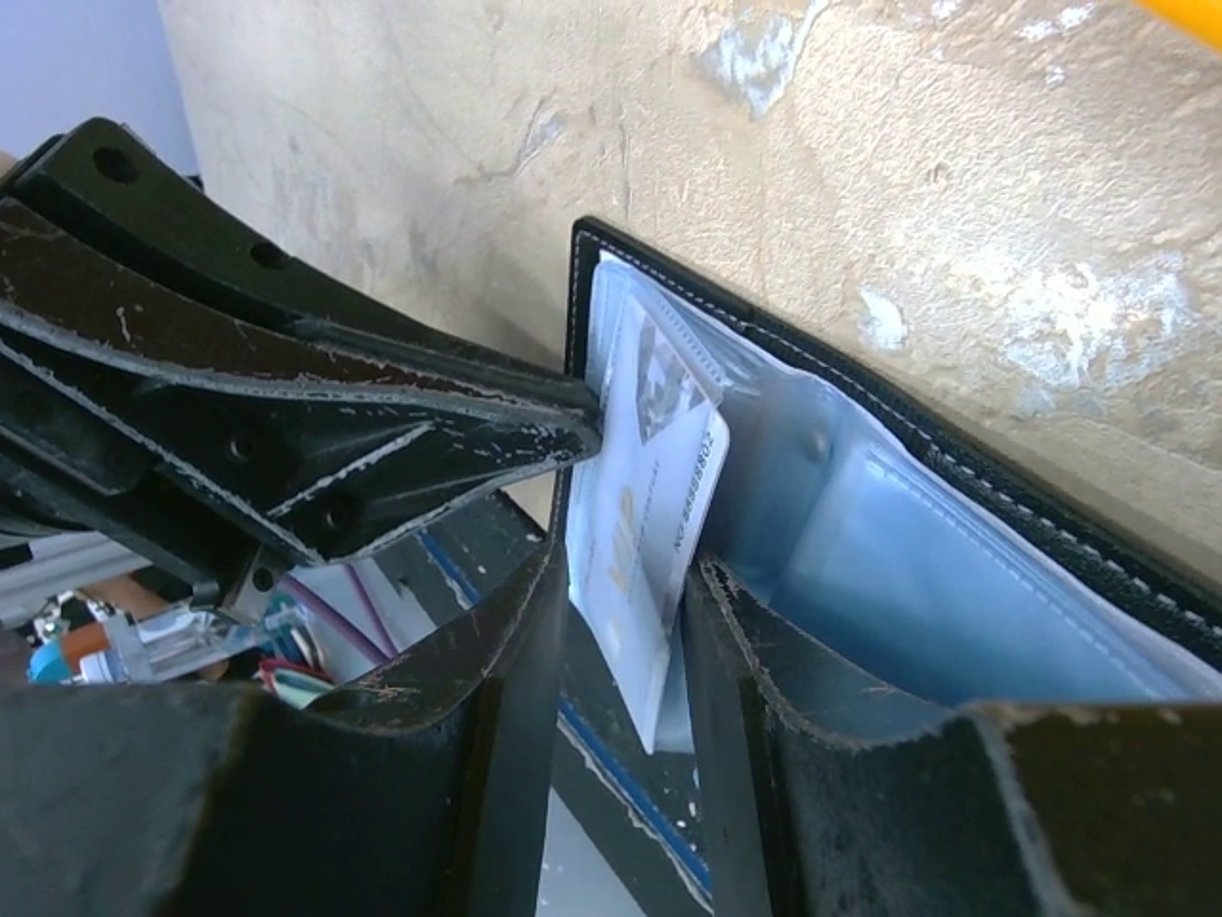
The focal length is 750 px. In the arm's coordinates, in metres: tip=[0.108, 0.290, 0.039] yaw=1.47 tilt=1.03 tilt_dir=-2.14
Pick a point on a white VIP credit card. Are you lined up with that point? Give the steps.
White VIP credit card: at (642, 497)
Going straight down, the gripper lands at: (644, 551)
Error right in the picture ≈ -0.003 m
Error up in the picture ≈ 0.011 m
Picture right, in the arm's axes = (cos(yaw), sin(yaw)) = (cos(1.47), sin(1.47)) = (0.101, 0.995)
Picture up, in the arm's axes = (-sin(yaw), cos(yaw)) = (-0.995, 0.101)
Move = error right × picture right + error up × picture up = -0.003 × (0.101, 0.995) + 0.011 × (-0.995, 0.101) = (-0.011, -0.002) m
Target = tip + move = (0.108, 0.290) + (-0.011, -0.002) = (0.097, 0.288) m
Distance to move = √((-0.011)² + (-0.002)²) = 0.011 m
Lined up (within 0.02 m)? 0.011 < 0.02, so yes
